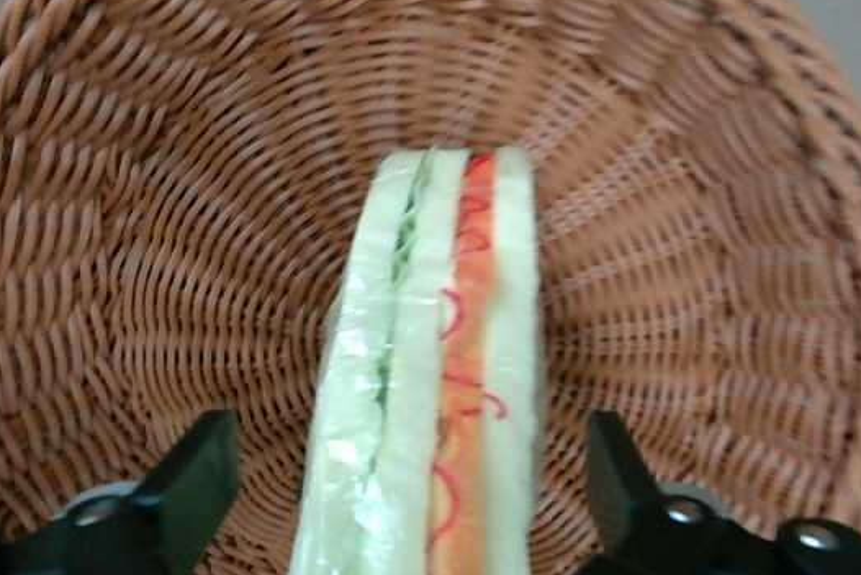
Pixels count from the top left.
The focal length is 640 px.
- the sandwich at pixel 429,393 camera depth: 0.144 m
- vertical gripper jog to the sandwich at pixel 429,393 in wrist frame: up: 0.016 m
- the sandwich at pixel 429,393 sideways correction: right: 0.004 m
